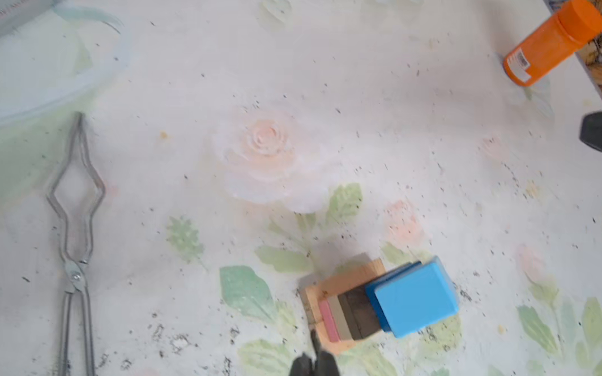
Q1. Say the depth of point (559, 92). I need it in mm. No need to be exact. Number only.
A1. 545

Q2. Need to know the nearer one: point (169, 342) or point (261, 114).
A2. point (169, 342)

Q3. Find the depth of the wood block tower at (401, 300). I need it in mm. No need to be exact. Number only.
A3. 220

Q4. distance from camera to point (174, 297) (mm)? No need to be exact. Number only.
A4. 280

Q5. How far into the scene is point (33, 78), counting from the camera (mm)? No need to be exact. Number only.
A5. 302

